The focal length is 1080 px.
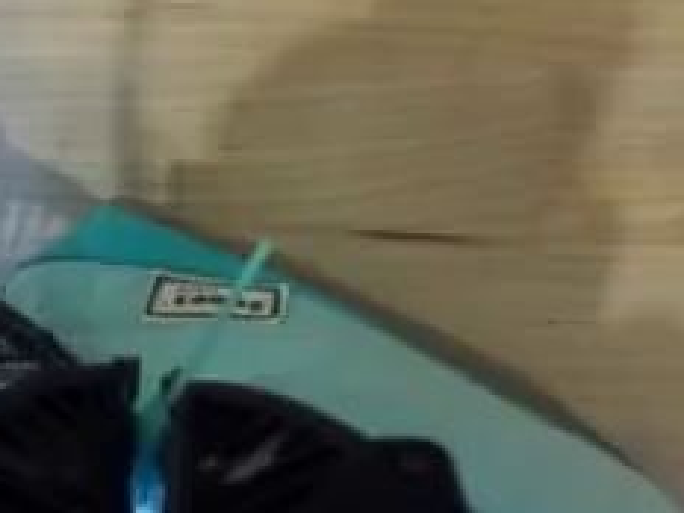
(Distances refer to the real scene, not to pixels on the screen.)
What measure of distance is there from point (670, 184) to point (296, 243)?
0.097 m

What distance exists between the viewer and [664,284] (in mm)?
306

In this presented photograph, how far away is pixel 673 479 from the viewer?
31.7cm

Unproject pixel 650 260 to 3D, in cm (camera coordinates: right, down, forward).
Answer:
(7.9, 0.2, 30.5)

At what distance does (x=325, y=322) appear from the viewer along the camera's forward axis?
270 mm

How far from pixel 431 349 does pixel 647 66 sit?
0.299 ft

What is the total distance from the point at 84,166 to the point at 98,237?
27mm

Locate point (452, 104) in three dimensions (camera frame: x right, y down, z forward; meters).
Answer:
(0.028, -0.040, 0.298)

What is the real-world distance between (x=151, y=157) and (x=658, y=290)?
14.1cm

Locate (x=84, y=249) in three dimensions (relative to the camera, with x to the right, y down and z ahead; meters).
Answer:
(-0.068, -0.002, 0.280)

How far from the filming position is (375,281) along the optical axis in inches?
12.11

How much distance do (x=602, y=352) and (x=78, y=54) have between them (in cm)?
16.5

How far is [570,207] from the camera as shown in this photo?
0.303 meters

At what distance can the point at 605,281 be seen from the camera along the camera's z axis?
0.306 m

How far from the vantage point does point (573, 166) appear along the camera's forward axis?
0.986 feet

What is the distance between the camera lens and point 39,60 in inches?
11.67

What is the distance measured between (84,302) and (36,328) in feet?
0.075

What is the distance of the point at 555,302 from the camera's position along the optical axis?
307 mm
